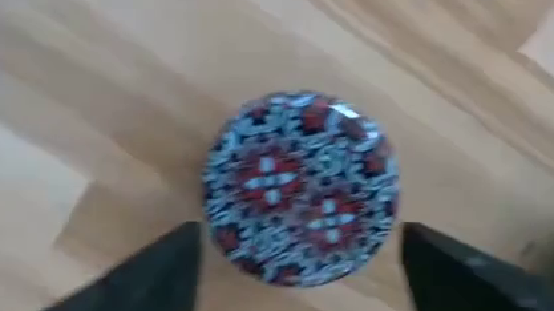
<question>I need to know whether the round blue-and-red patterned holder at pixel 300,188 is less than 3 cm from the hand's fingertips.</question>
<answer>yep</answer>
